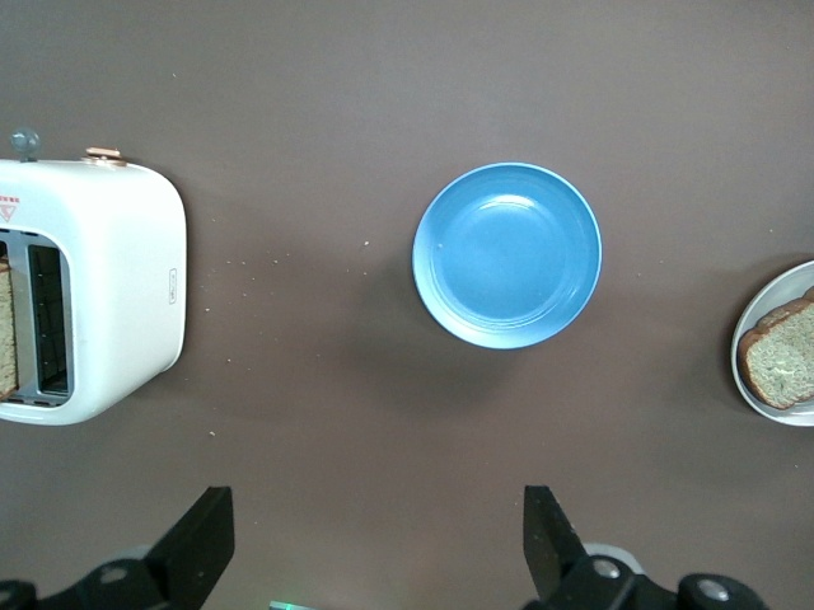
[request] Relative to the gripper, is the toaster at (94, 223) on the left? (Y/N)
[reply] Y
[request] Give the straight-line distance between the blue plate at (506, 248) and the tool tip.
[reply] 0.410 m
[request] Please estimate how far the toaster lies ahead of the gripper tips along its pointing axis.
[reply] 0.232 m
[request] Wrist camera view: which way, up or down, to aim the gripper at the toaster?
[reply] up
